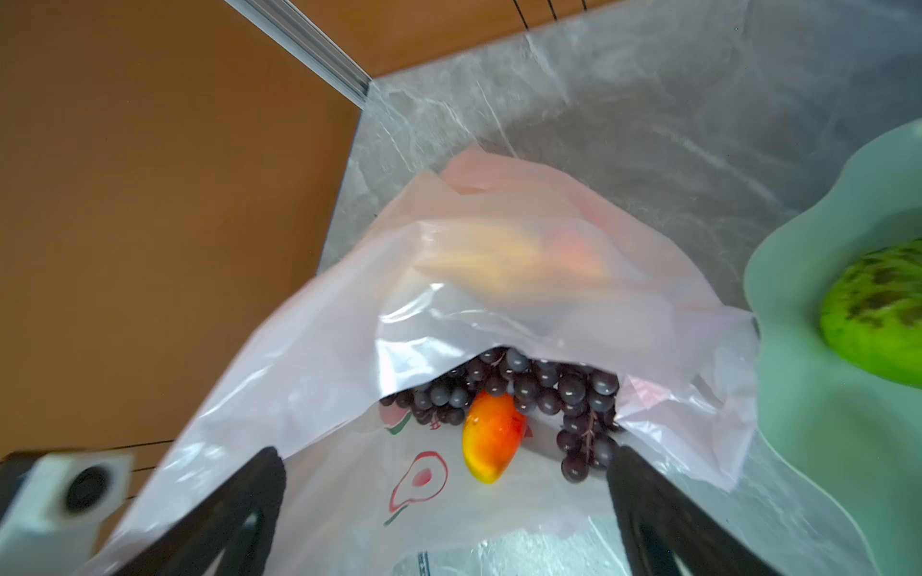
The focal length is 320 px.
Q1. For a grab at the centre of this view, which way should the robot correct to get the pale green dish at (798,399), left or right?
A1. right

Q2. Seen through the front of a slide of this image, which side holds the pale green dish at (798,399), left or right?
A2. right

